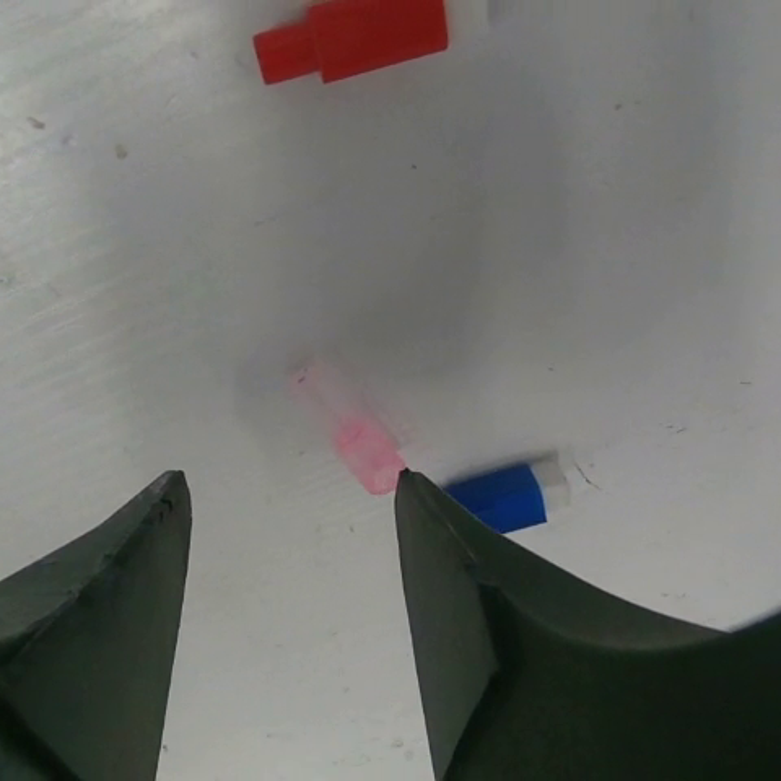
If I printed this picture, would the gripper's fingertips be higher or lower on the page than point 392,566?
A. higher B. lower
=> A.
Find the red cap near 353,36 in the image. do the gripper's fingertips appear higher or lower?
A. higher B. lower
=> B.
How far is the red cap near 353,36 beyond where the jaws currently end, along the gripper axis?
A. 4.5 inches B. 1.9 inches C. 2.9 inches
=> B.
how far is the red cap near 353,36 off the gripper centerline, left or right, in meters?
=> 0.011 meters right
